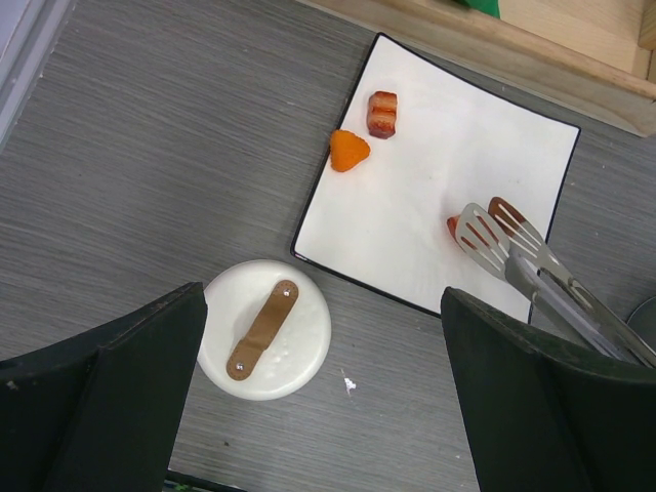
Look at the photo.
In this photo, does the spot at (653, 251) lie less than 270 mm from the point the shot was taken from? Yes or no? no
Does the spot at (93, 85) appear closer to the camera than the spot at (502, 466) in this picture? Yes or no? no
Distance from camera to the spot at (572, 375): does it exceed 200 mm? Yes or no? no
What's the distance between the spot at (315, 423) and the spot at (586, 467)? Answer in a sentence. The distance from the spot at (315, 423) to the spot at (586, 467) is 280 mm.
Assess if the spot at (315, 423) is at a larger distance from the camera than the spot at (586, 467). Yes or no? yes
The spot at (111, 371) is how far from the camera? Answer in a sentence. The estimated depth of the spot at (111, 371) from the camera is 83 mm.
dist the spot at (502, 466) to the spot at (93, 85)? Answer in a sentence. The segment joining the spot at (502, 466) and the spot at (93, 85) has a length of 379 mm.
